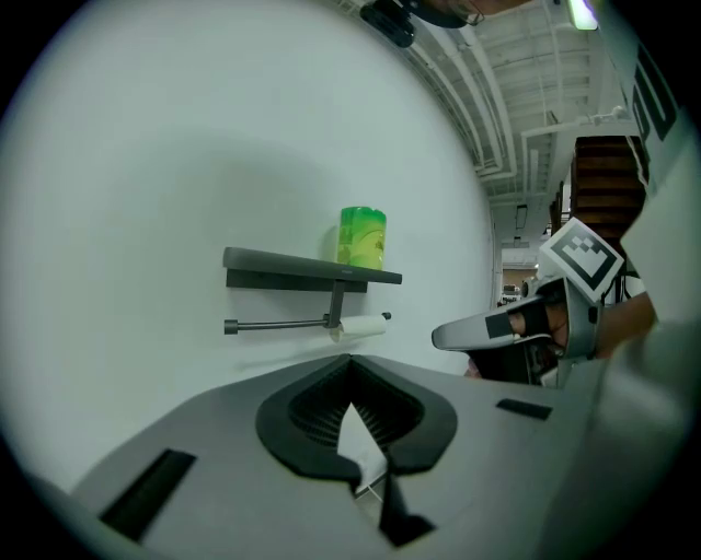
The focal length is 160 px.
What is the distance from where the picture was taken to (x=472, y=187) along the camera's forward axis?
1166 millimetres

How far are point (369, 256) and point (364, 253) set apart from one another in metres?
0.010

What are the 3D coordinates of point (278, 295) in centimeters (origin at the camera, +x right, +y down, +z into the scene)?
(-11.3, 2.7, 24.7)

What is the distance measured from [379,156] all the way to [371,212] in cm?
25.6

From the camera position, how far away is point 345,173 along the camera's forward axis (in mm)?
314

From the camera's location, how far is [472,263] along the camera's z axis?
3.429 feet

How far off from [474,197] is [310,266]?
5.600 ft

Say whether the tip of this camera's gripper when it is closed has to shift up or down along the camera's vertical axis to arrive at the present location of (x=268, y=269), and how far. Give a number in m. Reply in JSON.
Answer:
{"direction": "up", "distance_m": 0.062}

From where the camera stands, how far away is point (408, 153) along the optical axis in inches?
18.13

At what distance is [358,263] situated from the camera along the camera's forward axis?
25.1cm

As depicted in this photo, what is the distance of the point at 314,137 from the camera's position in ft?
0.860

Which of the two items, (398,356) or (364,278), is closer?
(364,278)

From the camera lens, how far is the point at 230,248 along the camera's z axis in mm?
130

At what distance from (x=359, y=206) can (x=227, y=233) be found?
0.856 ft

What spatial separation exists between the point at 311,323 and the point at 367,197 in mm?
300

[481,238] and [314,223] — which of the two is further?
[481,238]

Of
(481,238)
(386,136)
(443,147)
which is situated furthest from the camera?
(481,238)

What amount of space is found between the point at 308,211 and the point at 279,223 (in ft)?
0.186

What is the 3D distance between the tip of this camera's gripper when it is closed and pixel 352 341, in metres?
0.253

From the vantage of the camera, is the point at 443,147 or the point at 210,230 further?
the point at 443,147

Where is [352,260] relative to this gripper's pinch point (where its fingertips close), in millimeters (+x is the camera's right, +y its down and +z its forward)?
(-5, -81, 142)

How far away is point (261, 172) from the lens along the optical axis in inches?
8.40

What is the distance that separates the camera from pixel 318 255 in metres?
0.288

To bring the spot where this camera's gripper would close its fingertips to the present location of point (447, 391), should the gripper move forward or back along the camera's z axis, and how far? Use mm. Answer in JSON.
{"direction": "back", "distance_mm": 56}

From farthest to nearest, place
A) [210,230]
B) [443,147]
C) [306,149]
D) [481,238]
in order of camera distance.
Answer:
[481,238], [443,147], [306,149], [210,230]

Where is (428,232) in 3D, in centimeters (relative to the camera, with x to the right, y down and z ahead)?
(28.2, -16.8, 55.1)

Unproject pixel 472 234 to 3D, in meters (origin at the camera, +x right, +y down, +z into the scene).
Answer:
(0.911, -0.331, 1.048)
